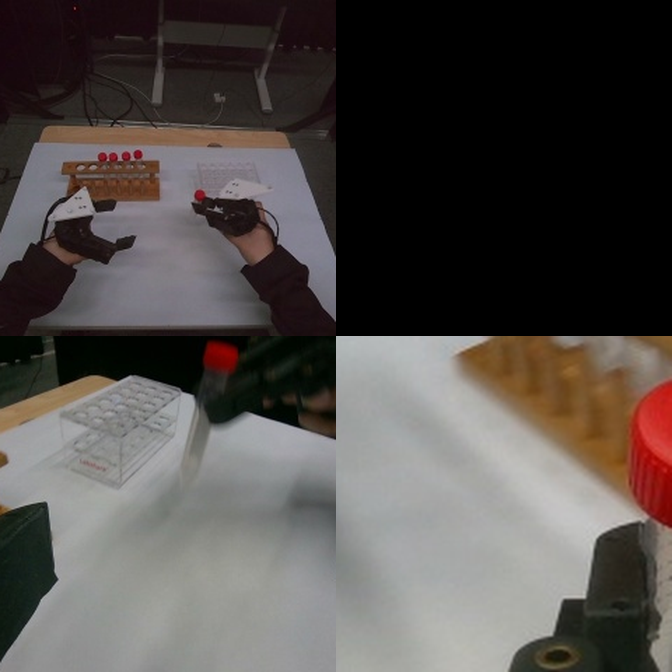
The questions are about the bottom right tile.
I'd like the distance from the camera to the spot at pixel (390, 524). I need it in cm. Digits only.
32.7
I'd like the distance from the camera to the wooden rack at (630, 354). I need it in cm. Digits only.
31.1
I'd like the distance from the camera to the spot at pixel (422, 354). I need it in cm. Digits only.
45.5
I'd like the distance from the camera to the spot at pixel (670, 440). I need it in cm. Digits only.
5.7
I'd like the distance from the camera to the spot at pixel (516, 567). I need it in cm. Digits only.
29.0
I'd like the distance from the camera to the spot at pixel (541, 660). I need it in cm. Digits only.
6.8
